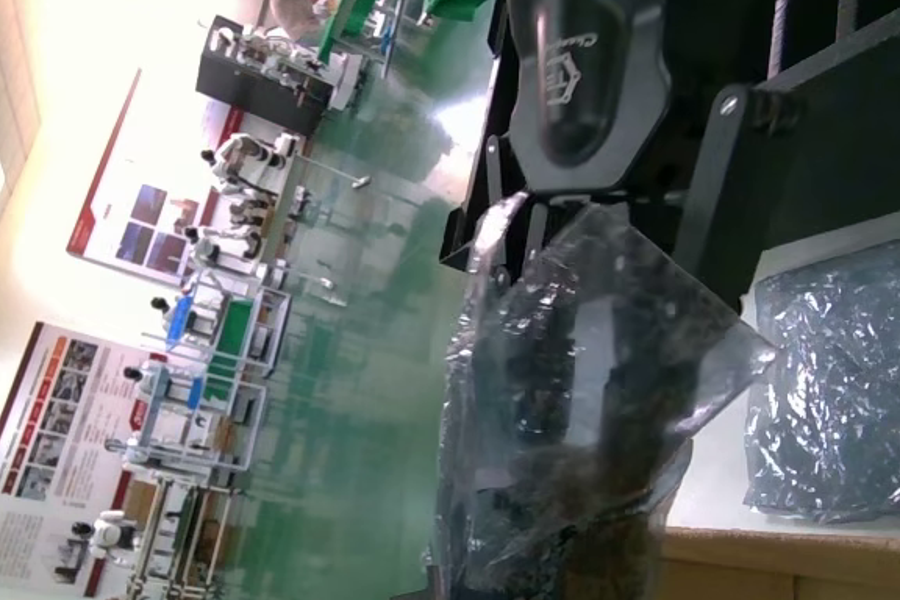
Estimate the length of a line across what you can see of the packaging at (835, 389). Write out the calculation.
Physical size ≈ 17.5 cm
Edges: (835, 258), (835, 522)
Apparent size = 522 - 258 = 264 px
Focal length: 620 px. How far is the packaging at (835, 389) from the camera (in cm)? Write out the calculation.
Distance from the camera = focal length * physical size / apparent size = 620 * 17.5 / 264 = 41.1 cm
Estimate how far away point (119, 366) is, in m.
6.473
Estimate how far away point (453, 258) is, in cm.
60.7
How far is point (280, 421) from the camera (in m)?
5.584
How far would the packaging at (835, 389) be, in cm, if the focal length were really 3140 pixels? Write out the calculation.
Distance from the camera = focal length * physical size / apparent size = 3140 * 17.5 / 264 = 208.1 cm
